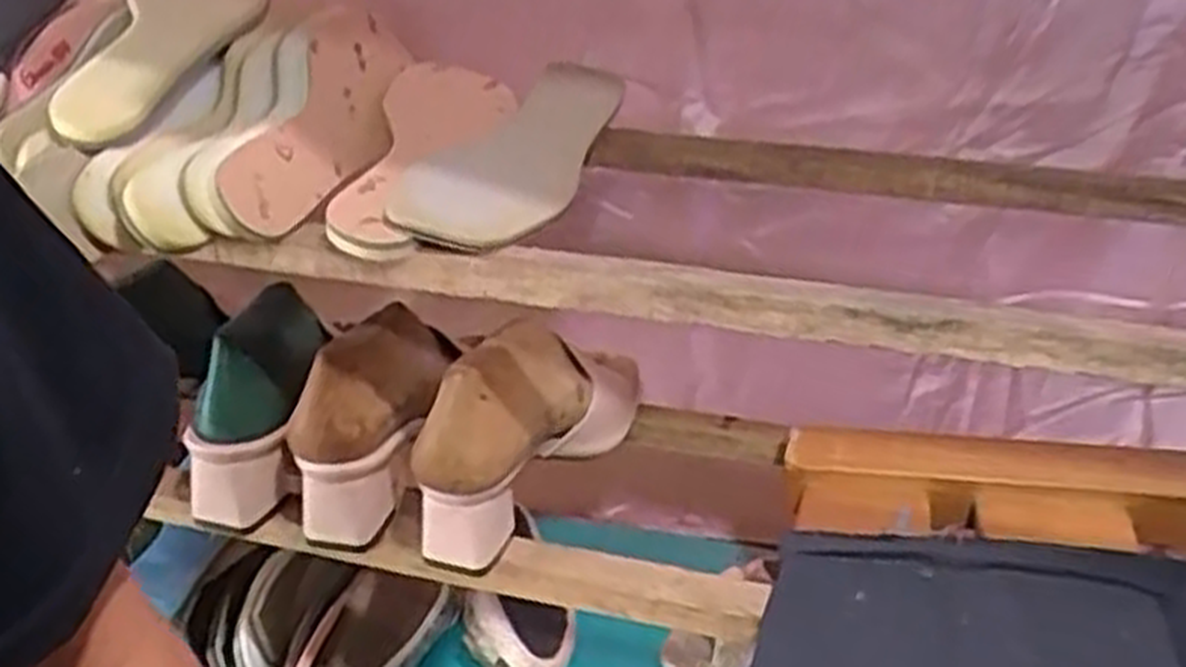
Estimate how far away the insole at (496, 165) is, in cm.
70.3
